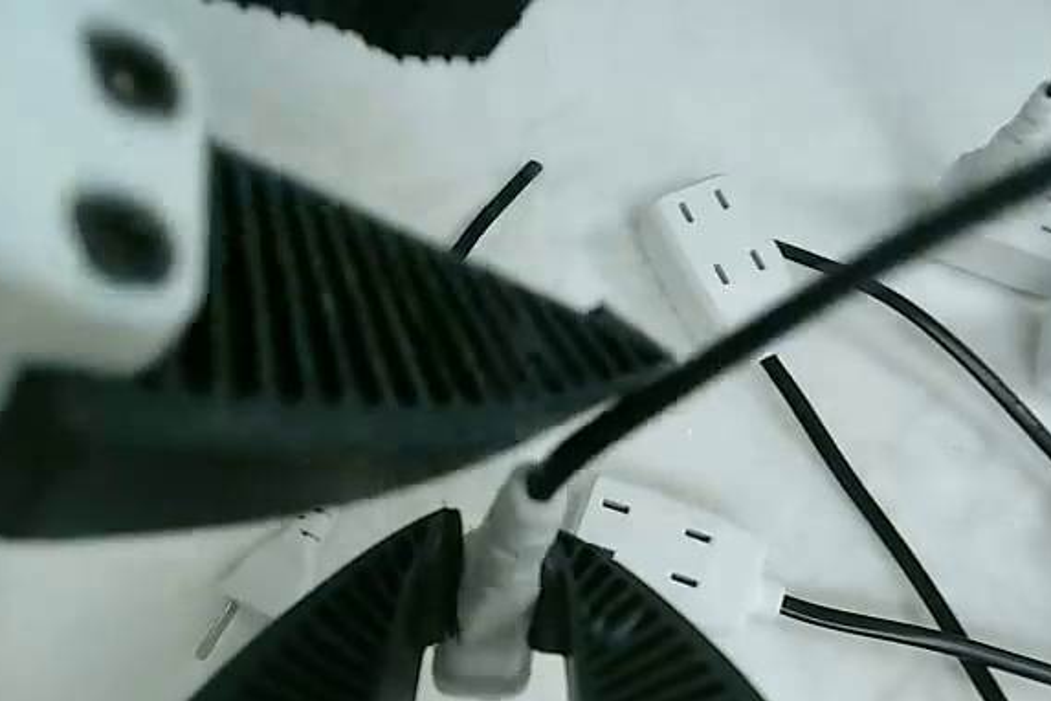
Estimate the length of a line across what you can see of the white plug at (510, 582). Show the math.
Actual size ≈ 1.2 cm
Opposite edges: (462, 572), (537, 589)
Apparent size = √((537 - 462)² + (589 - 572)²) = 77 px
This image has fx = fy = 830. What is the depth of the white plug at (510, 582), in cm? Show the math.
Depth = focal length · actual size / apparent size = 830 · 1.2 / 77 = 12.9 cm
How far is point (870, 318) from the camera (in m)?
0.266
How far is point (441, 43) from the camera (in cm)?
8.9
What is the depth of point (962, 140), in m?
0.299
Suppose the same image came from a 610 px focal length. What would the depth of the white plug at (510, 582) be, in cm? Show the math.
Depth = focal length · actual size / apparent size = 610 · 1.2 / 77 = 9.5 cm
